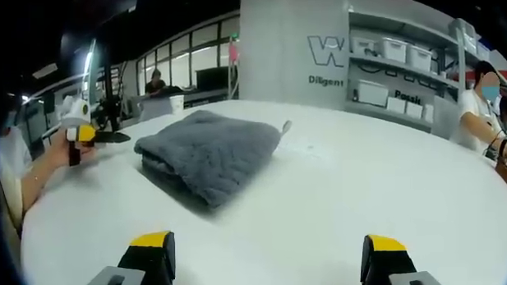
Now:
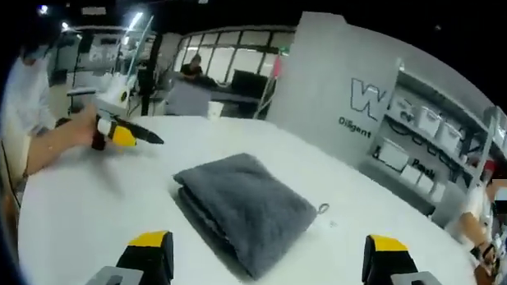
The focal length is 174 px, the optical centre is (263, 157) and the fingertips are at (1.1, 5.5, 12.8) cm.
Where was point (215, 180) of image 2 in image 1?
[169, 134]
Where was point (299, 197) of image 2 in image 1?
[259, 123]
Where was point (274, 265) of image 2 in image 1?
[240, 191]
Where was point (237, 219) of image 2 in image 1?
[190, 156]
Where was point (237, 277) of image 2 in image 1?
[200, 214]
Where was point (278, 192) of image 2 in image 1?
[235, 125]
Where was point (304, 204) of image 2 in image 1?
[264, 127]
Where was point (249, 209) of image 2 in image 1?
[203, 145]
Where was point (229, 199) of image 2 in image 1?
[181, 143]
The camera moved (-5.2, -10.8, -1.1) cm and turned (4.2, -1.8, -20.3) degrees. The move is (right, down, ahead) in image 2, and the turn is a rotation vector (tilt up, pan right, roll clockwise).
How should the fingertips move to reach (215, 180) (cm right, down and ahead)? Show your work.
In image 1: (169, 134)
Lens distortion: too large to triangulate
Estimated depth ~ 28.6 cm
Right of the camera ~ -8.2 cm
Down from the camera ~ 4.0 cm
Offset = (right, down, depth) - fingertips = (-8.2, 4.0, 28.6) - (1.1, 5.5, 12.8) = (-9.3, -1.5, 15.8) cm
Between the fingers? no
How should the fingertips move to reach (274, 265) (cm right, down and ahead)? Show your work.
In image 1: (240, 191)
Lens distortion: too large to triangulate
Estimated depth ~ 22.8 cm
Right of the camera ~ 1.7 cm
Down from the camera ~ 16.6 cm
Offset = (right, down, depth) - fingertips = (1.7, 16.6, 22.8) - (1.1, 5.5, 12.8) = (0.6, 11.1, 10.0) cm
Between the fingers? no
